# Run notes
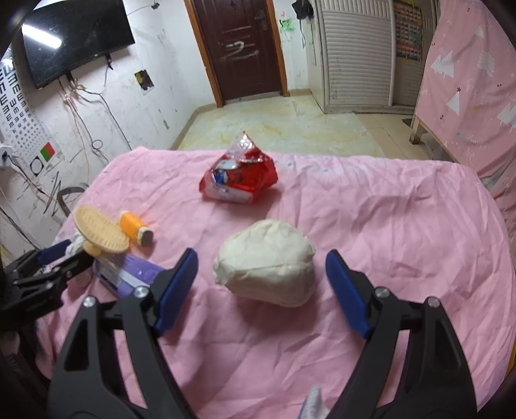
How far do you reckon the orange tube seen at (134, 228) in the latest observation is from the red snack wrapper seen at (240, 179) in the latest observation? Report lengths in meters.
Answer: They're about 0.105 metres apart.
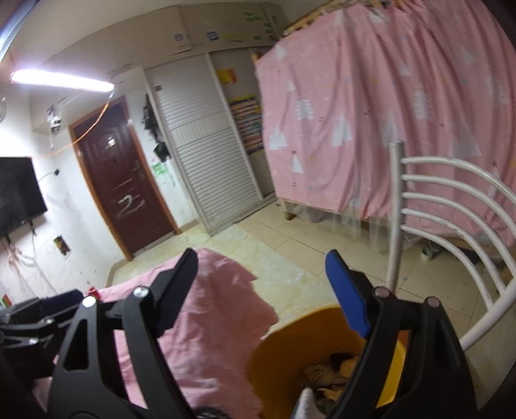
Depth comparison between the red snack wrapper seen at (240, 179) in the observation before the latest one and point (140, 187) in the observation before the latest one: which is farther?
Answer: Point (140, 187) in the observation before the latest one is more distant.
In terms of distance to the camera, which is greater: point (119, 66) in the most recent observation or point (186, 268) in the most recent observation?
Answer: That would be point (119, 66) in the most recent observation.
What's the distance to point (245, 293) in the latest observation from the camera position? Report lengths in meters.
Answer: Roughly 0.324 metres.
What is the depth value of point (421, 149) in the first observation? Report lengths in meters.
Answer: The depth is 1.199 metres.
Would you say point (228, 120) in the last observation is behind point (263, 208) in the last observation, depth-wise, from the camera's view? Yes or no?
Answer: No
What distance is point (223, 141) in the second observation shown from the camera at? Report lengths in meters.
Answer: About 2.037 metres from the camera.
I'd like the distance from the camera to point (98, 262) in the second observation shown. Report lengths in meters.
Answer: Roughly 1.756 metres from the viewpoint.
